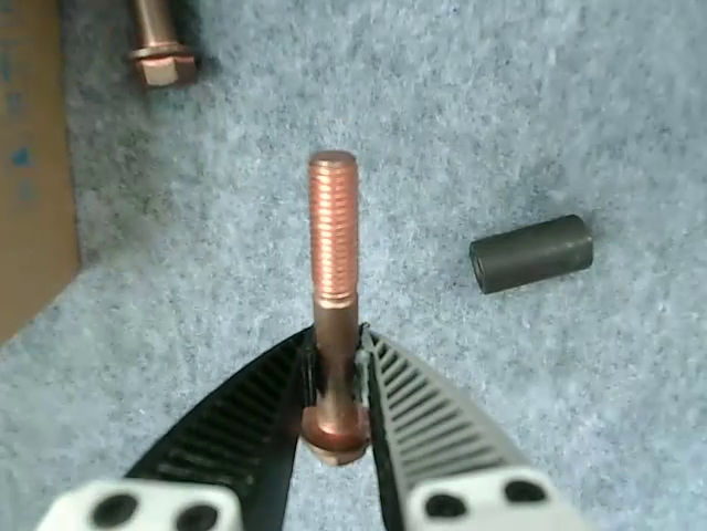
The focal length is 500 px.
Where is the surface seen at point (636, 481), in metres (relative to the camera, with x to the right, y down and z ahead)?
(0.118, 0.090, 0.207)

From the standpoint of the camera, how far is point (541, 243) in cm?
15.3

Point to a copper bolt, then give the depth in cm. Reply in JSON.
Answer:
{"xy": [335, 253], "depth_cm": 10.6}

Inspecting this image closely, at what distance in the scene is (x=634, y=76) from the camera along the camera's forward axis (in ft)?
0.47

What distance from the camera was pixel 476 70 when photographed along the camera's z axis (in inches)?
5.69

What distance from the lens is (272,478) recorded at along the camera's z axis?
0.09 m

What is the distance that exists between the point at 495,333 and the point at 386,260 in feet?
0.16

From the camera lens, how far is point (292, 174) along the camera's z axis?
0.16 metres

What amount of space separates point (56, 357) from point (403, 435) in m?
0.15

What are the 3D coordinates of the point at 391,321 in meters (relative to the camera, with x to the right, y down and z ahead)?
(0.014, 0.020, 0.178)

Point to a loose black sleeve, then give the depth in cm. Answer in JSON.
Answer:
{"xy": [531, 253], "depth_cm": 15.4}

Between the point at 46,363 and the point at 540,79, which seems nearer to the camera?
the point at 540,79

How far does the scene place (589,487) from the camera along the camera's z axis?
0.21 meters

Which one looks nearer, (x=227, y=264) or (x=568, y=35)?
(x=568, y=35)

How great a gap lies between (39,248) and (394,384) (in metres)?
0.11

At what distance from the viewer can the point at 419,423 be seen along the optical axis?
9.3 cm

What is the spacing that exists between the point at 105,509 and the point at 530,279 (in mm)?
129

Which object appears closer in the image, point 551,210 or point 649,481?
point 551,210

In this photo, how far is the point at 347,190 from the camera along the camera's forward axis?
0.334 ft
